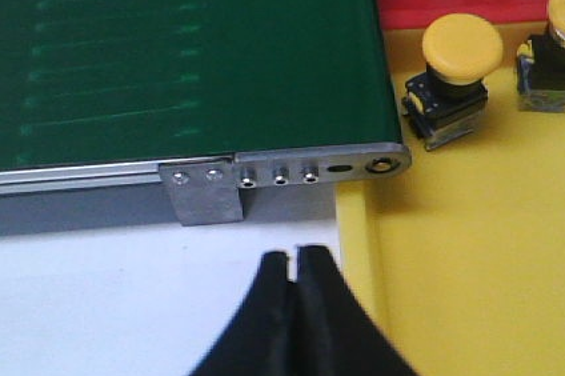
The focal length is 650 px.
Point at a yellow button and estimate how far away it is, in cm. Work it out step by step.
Location: (461, 43)
Opposite edges: (428, 64), (496, 30)
Size in pixels = sqrt((496 - 428)^2 + (64 - 30)^2) = 76 px
True size: about 3.7 cm
Depth = focal length * true size / size in pixels = 650 * 3.7 / 76 = 31.6 cm
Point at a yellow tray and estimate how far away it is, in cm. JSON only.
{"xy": [539, 266], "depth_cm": 33.3}
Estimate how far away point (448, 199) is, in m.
0.353
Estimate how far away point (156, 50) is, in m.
0.320
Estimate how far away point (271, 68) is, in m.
0.314
